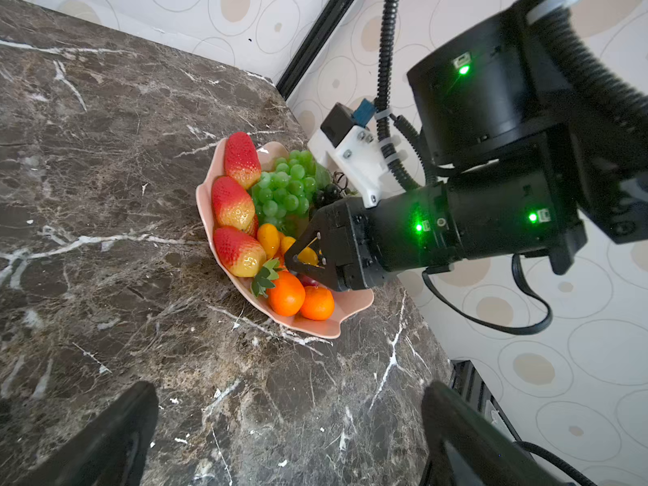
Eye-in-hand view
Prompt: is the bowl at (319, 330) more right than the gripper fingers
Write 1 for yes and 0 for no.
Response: 1

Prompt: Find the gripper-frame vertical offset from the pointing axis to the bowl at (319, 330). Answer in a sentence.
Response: The up/down offset of the bowl at (319, 330) from the tool axis, in the end effector's frame, is 10.6 centimeters down.

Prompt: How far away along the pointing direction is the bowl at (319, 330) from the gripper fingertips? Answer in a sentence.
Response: The approach-axis offset between the TCP and the bowl at (319, 330) is 14.2 centimeters.

